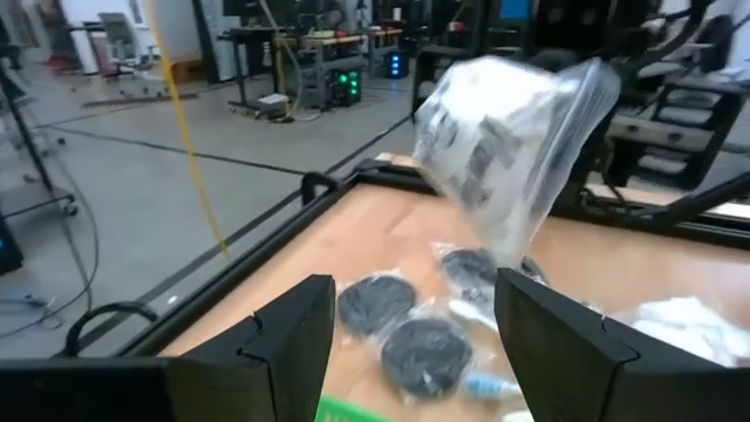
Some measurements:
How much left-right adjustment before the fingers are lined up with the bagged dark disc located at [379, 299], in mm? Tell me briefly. Close to 10 millimeters left.
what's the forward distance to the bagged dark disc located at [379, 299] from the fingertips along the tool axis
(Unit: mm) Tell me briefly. Estimated 267 millimeters.
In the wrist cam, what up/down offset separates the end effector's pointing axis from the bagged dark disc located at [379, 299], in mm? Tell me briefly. Estimate: 176 millimeters down.
